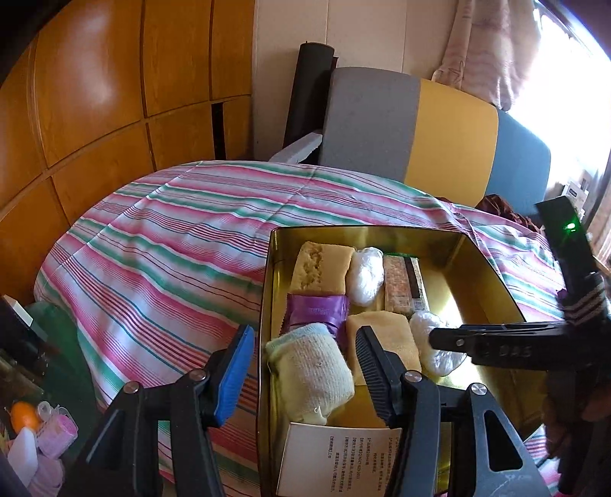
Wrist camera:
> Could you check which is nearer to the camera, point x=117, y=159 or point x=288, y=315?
point x=288, y=315
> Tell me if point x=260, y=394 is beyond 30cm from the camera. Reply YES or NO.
NO
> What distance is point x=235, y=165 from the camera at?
52cm
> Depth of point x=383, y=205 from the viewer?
42cm
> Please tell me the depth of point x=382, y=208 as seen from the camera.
41cm
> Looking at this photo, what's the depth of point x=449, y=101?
64cm
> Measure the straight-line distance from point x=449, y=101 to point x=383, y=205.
75cm
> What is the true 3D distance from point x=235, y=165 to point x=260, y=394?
53cm
